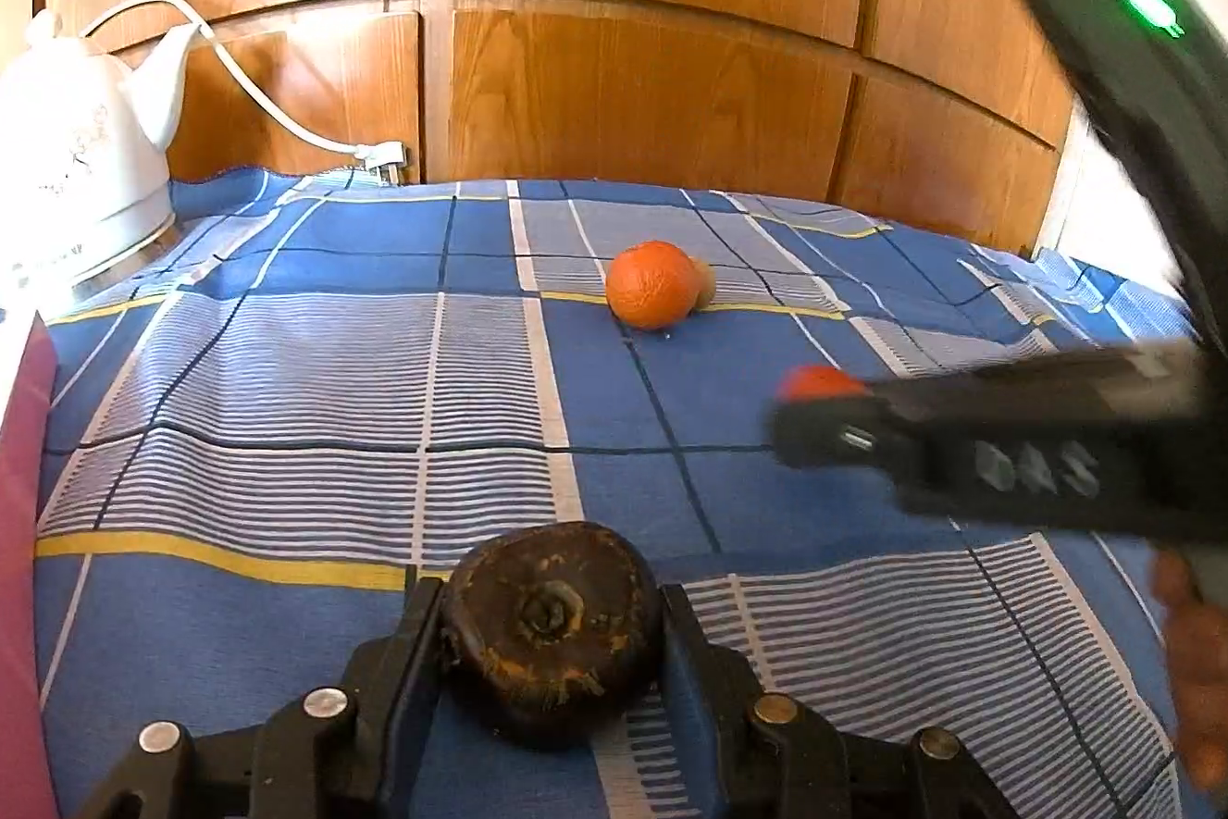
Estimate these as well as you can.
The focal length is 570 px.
Suppose I flip the picture like a mirror. Where does the white electric kettle land relative to the orange at (653, 286): left or right?
Answer: Right
Which of the white electric kettle or the dark brown round fruit at (551, 615) does not have the other one to its left, from the camera's view?
Answer: The white electric kettle
